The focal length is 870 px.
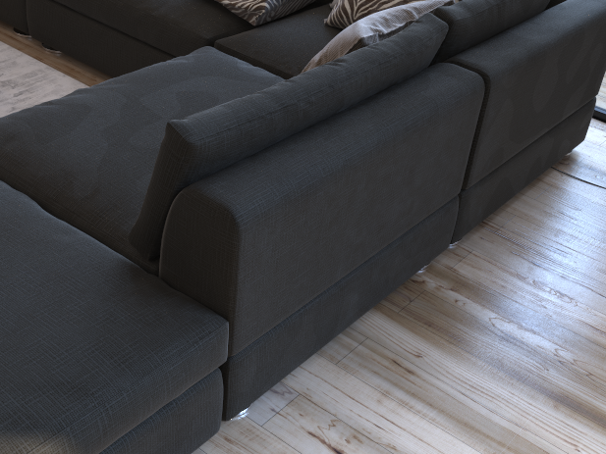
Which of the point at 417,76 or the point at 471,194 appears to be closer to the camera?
the point at 417,76

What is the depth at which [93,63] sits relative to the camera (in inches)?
129

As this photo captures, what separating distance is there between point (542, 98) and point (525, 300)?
0.64 m

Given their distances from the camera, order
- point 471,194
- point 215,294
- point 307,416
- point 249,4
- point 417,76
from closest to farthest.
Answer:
point 215,294 < point 307,416 < point 417,76 < point 471,194 < point 249,4

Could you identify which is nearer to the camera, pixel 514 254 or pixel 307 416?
pixel 307 416

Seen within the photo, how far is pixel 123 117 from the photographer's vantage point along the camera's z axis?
2289mm

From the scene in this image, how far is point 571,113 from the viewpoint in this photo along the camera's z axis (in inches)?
116

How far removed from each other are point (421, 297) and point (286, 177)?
0.82m

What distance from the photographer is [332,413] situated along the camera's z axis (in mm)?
2004

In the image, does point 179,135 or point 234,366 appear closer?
point 179,135

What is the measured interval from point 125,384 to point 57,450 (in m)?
0.17

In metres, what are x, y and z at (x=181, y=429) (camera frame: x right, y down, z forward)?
(-0.24, 0.41, 1.74)

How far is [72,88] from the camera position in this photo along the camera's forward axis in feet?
10.6

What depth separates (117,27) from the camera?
3135 mm

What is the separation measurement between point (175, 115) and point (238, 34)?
68 cm

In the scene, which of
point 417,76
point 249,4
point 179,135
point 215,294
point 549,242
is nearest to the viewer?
point 179,135

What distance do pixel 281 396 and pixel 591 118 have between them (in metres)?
1.78

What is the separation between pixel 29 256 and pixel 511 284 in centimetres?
136

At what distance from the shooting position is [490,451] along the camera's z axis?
6.40 ft

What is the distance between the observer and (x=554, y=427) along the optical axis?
2034 mm

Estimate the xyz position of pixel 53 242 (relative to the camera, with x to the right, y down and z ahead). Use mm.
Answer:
(-522, 33, 1840)

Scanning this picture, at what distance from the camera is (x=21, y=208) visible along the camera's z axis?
1.95m

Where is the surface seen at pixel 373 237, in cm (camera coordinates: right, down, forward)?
(17, 3, 210)
